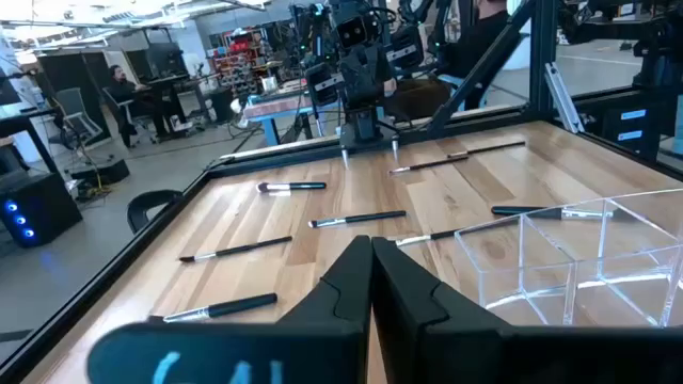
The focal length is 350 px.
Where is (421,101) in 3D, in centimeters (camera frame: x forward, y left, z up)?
(183.7, -40.9, 50.0)

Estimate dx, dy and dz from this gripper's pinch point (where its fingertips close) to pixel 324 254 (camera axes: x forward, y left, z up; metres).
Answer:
(0.312, 0.033, -0.052)

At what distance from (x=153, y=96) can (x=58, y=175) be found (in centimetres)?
157.5

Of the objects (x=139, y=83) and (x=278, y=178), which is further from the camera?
(x=139, y=83)

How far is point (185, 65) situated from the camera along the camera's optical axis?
435.3cm

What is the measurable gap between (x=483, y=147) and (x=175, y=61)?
4673 millimetres

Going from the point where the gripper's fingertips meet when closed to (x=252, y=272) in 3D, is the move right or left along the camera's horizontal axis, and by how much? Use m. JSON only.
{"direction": "left", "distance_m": 0.121}

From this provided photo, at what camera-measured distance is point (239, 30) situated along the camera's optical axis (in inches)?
163.48

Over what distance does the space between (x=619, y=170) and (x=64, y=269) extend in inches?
126.50

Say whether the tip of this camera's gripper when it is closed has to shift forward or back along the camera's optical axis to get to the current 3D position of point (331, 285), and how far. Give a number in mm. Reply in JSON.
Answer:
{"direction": "back", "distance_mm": 38}

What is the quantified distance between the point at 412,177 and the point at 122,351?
0.560 m

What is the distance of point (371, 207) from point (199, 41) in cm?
455.4

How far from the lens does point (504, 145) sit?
62.4cm

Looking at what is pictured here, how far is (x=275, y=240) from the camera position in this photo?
47.2cm

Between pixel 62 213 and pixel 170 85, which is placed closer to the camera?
pixel 62 213

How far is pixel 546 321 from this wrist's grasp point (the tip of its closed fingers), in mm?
238

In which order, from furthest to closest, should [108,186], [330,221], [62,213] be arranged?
[108,186]
[62,213]
[330,221]

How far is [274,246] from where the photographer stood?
0.460 m

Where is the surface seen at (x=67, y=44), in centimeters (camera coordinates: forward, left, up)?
(367.1, 296.6, 162.8)

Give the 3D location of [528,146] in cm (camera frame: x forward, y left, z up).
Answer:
(59.8, -32.1, 8.5)

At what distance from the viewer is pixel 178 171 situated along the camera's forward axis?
3881mm

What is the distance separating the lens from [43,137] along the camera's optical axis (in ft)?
11.541

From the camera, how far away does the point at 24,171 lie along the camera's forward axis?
126.95 inches

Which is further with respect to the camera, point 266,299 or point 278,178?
point 278,178

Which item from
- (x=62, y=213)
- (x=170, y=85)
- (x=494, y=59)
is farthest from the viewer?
(x=170, y=85)

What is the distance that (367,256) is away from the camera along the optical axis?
8.9cm

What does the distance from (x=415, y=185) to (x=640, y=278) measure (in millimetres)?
304
